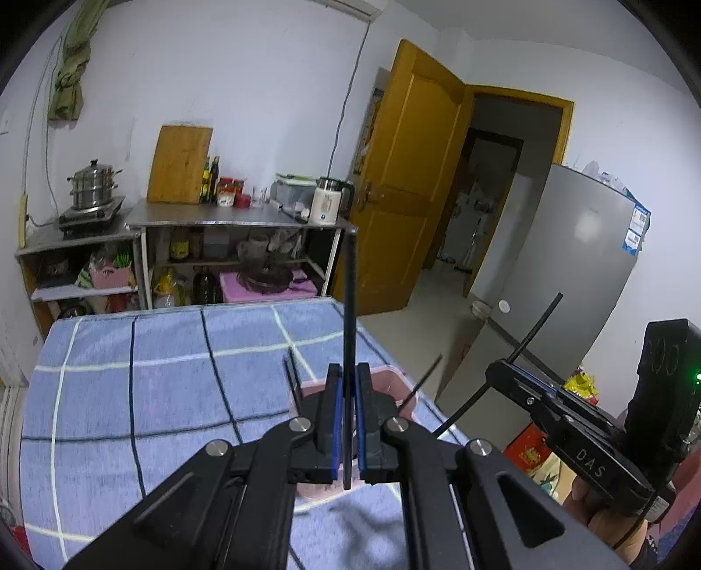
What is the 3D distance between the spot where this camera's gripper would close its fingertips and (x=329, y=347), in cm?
44.2

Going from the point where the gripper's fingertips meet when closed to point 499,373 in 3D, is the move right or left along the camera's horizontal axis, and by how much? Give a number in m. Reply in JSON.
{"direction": "right", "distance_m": 0.104}

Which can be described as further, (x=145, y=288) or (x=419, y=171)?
(x=419, y=171)

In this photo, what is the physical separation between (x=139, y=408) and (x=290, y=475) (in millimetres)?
408

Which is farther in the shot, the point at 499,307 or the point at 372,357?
the point at 499,307

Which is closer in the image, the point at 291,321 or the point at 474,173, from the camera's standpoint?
the point at 291,321

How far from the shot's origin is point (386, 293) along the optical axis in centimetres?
209.2

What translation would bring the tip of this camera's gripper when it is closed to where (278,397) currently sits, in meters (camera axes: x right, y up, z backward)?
(-0.112, -0.126, -0.287)

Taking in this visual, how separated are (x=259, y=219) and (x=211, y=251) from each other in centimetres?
42.6

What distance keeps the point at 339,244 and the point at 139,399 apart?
1.42 metres

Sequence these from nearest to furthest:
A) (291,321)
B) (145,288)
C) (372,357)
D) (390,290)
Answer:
(372,357)
(291,321)
(145,288)
(390,290)

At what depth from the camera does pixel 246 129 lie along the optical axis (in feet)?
4.08

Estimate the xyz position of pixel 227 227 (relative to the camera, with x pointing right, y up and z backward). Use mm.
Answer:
(-691, 424, -1411)

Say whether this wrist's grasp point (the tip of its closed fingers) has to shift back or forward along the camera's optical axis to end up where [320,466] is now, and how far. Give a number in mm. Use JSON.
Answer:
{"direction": "back", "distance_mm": 66}

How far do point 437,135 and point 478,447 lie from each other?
6.373 ft

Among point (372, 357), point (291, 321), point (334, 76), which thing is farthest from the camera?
point (334, 76)

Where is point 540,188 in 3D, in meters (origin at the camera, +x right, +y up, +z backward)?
(1.995, 1.155, -2.059)

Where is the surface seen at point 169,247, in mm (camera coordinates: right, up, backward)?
(-984, 300, -1241)

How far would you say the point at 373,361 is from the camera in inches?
21.83

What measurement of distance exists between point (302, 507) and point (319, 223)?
1.25 metres

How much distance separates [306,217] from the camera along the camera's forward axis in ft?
4.56

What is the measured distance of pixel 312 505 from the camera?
0.27 m

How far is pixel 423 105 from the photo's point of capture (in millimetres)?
1310

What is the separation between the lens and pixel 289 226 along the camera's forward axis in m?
1.25

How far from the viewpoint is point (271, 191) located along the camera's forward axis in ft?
4.98

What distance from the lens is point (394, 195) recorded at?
161.3cm

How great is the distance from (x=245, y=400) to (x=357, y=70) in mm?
1943
